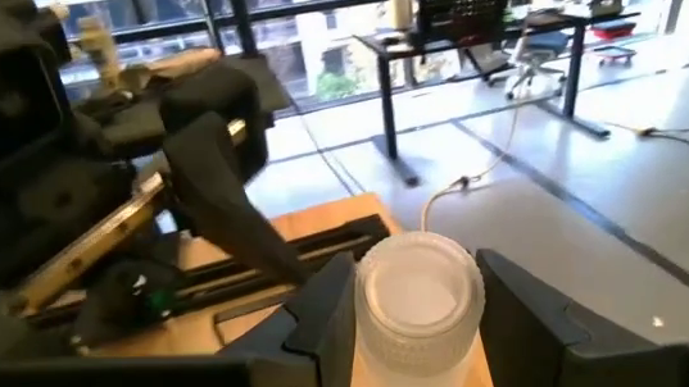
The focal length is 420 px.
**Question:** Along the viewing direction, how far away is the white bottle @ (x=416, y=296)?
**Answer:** Roughly 3.8 inches.

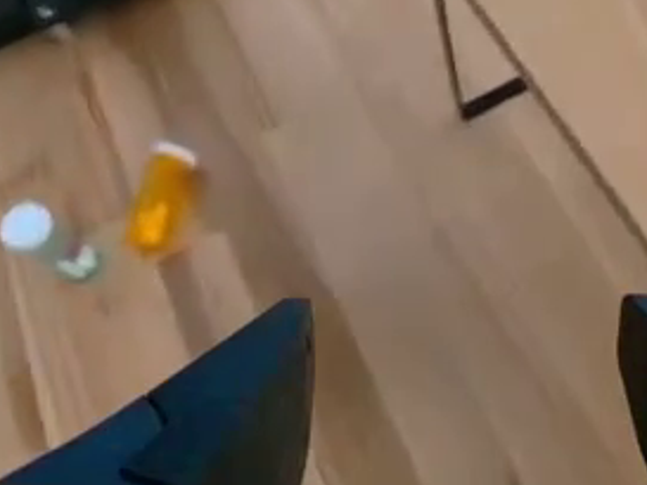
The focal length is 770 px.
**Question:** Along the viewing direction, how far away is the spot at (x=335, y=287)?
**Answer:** Roughly 16.9 inches.

